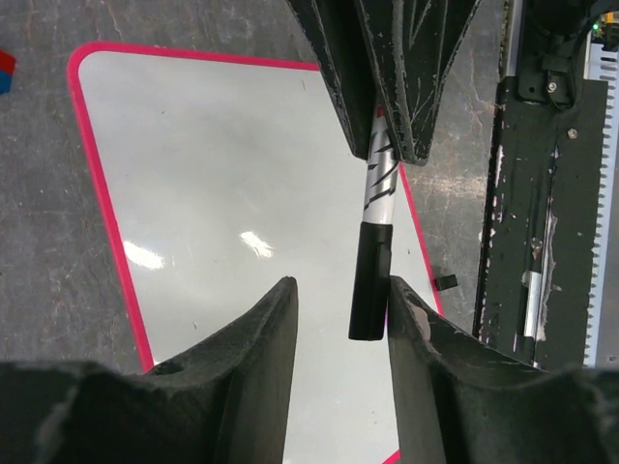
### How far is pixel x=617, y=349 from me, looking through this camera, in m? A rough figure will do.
From the viewpoint of this photo, pixel x=617, y=349 is 0.42 m away.

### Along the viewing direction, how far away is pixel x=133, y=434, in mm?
The range from the camera to pixel x=133, y=434 is 42 mm.

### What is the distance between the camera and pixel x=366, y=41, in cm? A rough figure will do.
Looking through the camera, pixel x=366, y=41 is about 11 cm away.

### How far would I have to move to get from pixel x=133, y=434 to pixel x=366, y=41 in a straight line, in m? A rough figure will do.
Measured point to point, pixel x=133, y=434 and pixel x=366, y=41 are 0.10 m apart.

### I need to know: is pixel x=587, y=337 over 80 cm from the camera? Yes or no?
no

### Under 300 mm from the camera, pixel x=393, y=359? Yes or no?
yes

